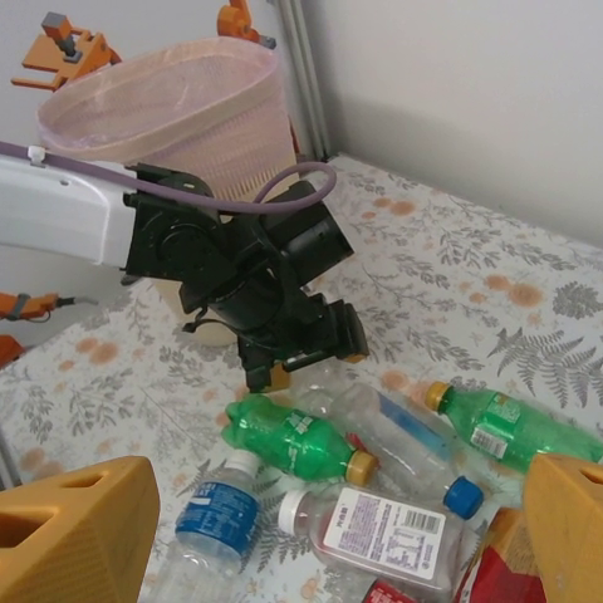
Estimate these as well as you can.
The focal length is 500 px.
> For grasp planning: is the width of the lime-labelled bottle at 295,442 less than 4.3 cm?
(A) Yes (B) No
(B)
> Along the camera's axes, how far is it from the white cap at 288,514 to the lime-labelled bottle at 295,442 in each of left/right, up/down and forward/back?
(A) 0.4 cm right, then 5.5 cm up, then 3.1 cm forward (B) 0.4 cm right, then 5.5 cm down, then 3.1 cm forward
(A)
